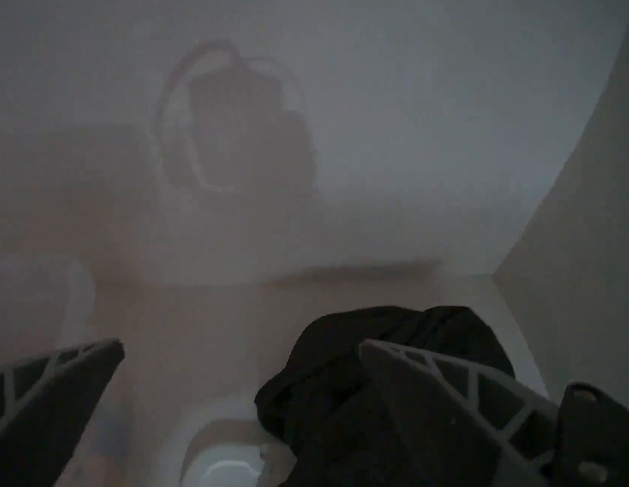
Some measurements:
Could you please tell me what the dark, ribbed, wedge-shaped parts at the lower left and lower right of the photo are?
They are the fingers of the gripper.
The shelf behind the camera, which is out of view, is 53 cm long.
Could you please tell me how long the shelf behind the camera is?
53 cm
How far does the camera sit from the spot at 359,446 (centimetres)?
The depth of the spot at 359,446 is 30.8cm.
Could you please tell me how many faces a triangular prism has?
A triangular prism has five faces.
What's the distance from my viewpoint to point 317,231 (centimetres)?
The camera depth at point 317,231 is 46.7cm.
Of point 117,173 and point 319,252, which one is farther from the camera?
Comparing how far point 319,252 and point 117,173 are from the camera, the farther is point 319,252.
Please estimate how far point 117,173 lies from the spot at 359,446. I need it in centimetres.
A straight line from point 117,173 to the spot at 359,446 would be 35.7cm long.
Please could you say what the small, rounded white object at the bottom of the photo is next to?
A crumpled black item
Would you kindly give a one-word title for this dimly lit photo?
Dimness
